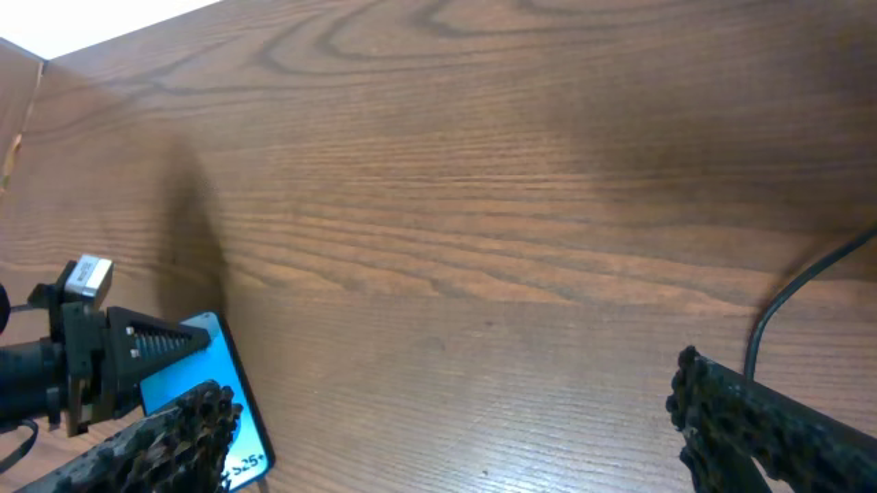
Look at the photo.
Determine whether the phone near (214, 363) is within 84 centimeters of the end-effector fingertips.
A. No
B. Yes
B. Yes
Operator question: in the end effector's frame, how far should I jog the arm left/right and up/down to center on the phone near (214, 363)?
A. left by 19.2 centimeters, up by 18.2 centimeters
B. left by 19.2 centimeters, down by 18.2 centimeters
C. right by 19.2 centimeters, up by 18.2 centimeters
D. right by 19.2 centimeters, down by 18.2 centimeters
B. left by 19.2 centimeters, down by 18.2 centimeters
